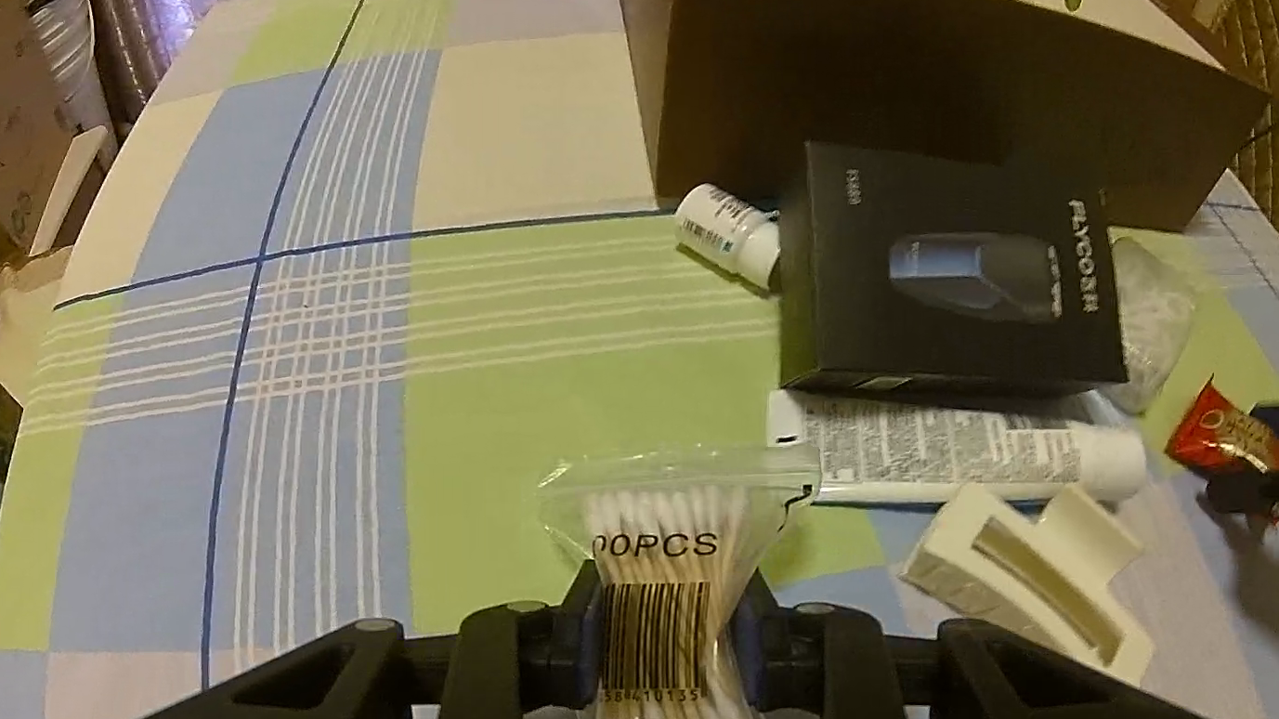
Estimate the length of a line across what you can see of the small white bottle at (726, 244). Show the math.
Real span ≈ 3.0 cm
Edges: (714, 268), (748, 204)
Span in pixels = √((748 - 714)² + (268 - 204)²) = 72 px
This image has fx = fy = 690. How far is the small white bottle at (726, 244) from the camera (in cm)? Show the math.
Depth = focal length · real span / span in pixels = 690 · 3.0 / 72 = 28.8 cm
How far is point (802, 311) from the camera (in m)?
0.22
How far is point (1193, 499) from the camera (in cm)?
23.7
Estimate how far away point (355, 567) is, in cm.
19.8
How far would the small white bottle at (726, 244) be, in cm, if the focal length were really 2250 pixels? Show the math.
Depth = focal length · real span / span in pixels = 2250 · 3.0 / 72 = 93.8 cm
